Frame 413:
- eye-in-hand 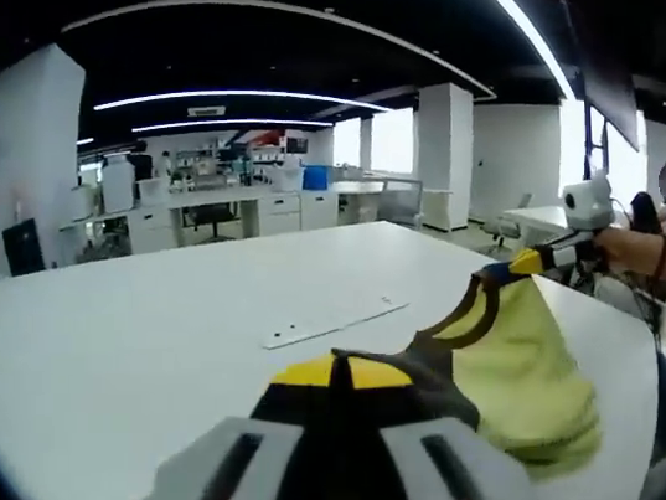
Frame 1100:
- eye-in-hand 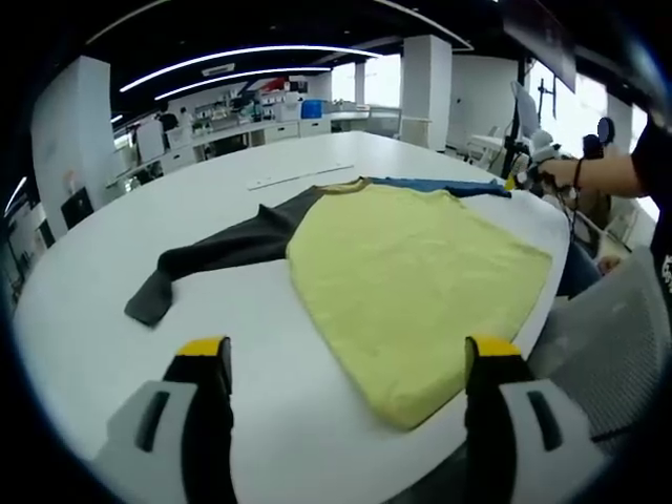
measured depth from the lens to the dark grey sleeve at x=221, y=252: 0.28 metres
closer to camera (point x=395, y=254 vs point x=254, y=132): Point x=395, y=254
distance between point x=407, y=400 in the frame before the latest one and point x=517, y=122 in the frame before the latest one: 5.45 metres
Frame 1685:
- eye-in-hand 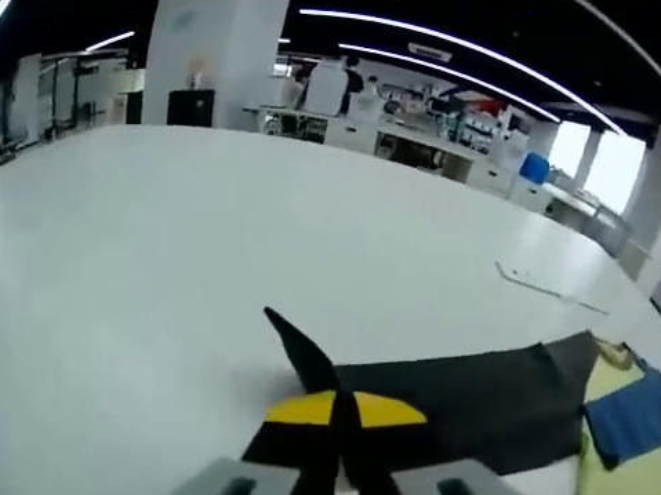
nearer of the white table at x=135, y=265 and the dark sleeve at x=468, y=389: The dark sleeve
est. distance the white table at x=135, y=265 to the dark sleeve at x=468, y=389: 0.35 metres
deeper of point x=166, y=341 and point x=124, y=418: Point x=166, y=341
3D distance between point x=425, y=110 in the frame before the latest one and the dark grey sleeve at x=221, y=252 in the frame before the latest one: 4.50 metres
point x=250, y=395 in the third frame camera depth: 0.18 metres
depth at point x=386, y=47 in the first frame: 2.83 metres
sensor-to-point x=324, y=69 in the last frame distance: 1.96 metres
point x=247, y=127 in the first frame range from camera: 6.03 metres
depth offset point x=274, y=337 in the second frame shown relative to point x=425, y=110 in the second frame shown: -3.30 metres
